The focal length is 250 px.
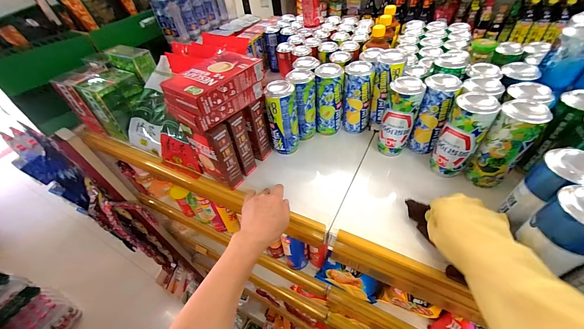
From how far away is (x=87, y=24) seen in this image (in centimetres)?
72.4

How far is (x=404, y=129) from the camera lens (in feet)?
1.661

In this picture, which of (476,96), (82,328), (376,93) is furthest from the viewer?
(82,328)

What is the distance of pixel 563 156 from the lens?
307 millimetres

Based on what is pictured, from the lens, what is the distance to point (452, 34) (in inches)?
25.66

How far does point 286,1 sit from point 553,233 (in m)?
2.077

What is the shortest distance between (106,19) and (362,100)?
2.700ft

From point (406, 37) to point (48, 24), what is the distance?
1065mm

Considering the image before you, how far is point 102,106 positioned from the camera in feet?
2.017

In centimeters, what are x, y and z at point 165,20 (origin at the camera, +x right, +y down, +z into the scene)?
(-40.5, -46.3, 79.1)

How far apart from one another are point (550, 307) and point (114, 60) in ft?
3.044

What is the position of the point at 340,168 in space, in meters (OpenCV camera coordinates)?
(0.142, 0.012, 0.728)

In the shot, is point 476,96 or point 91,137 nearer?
point 476,96

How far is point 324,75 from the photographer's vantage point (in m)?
0.540

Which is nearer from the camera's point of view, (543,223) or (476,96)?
(543,223)

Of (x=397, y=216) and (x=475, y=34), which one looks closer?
(x=397, y=216)

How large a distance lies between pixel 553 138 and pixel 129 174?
113.0cm

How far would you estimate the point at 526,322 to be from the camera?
237 mm

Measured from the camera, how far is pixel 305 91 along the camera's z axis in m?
0.532

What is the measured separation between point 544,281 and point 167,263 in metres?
1.473

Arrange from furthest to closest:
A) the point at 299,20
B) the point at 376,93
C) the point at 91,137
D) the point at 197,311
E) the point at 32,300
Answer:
the point at 32,300, the point at 299,20, the point at 91,137, the point at 376,93, the point at 197,311

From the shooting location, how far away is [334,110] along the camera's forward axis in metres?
0.582

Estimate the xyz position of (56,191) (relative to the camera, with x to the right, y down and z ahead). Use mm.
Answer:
(-966, 113, 1011)
